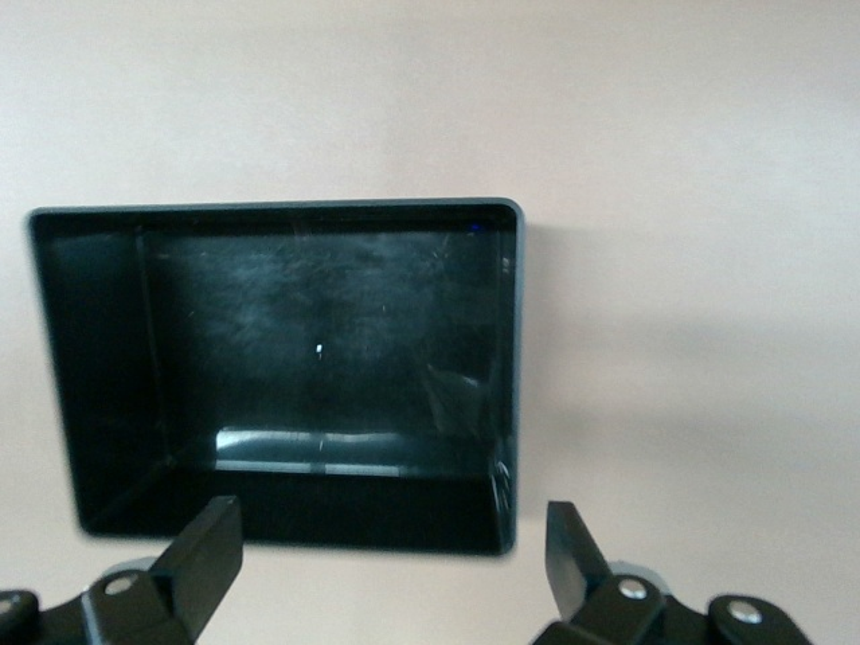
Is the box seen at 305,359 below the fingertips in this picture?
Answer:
No.
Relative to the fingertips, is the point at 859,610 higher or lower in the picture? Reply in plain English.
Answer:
In the picture, the point at 859,610 appears lower than the fingertips.
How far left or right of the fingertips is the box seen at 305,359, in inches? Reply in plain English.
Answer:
The lateral offset of the box seen at 305,359 from the gripper fingertips is 3.7 in to the left.
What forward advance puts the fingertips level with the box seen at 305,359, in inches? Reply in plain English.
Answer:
Ignoring sideways offset, the box seen at 305,359 is ahead of the fingertips along the tool axis by 10.7 in.
